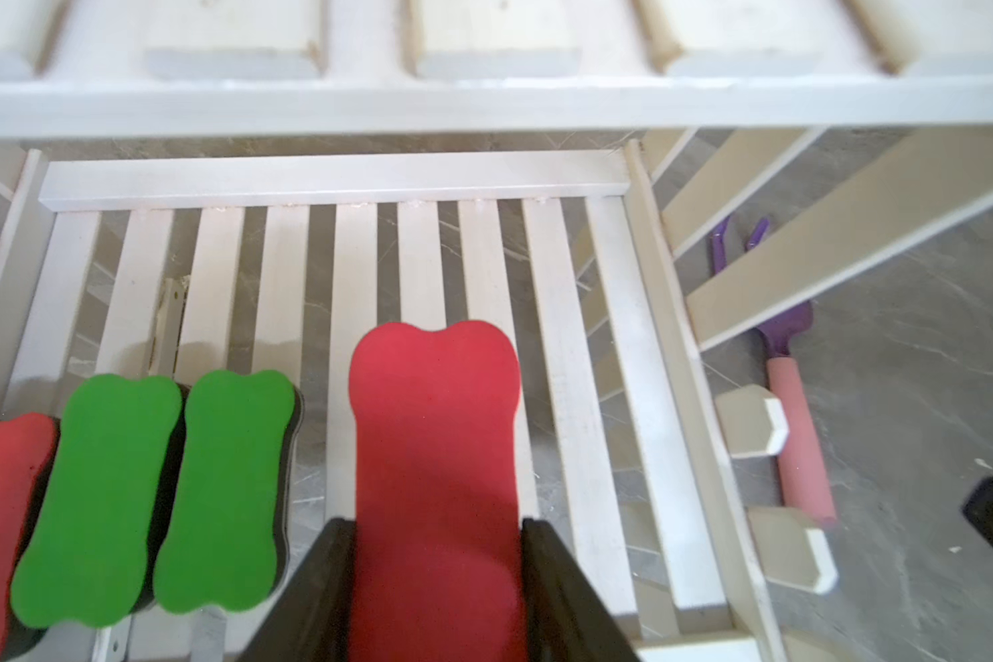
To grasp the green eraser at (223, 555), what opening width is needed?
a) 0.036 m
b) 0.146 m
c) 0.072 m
a)
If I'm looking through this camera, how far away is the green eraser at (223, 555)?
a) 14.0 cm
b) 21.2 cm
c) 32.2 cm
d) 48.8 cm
a)
